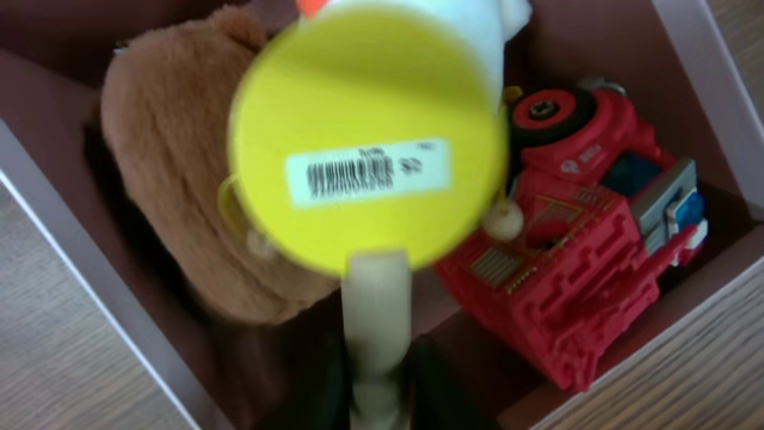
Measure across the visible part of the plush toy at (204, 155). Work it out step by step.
Physical size: about 9.6 cm
Edges: (167, 28), (255, 324)
Size in the image = sqrt((255 - 167)^2 + (324 - 28)^2) = 309 px
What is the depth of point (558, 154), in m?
0.133
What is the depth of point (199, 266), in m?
0.110
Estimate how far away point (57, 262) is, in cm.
18.2
